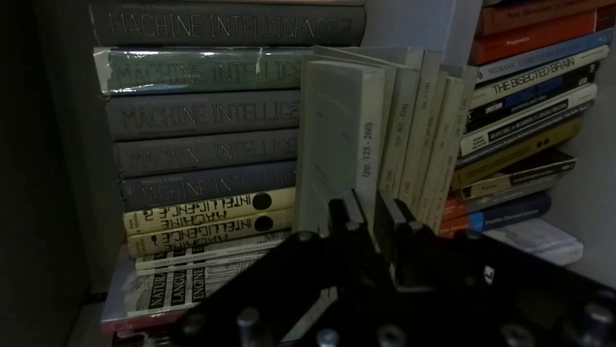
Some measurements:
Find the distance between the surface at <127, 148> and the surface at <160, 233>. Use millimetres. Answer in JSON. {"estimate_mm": 106}
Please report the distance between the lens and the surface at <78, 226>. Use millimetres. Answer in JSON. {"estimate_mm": 501}
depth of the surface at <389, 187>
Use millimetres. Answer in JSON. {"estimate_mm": 213}
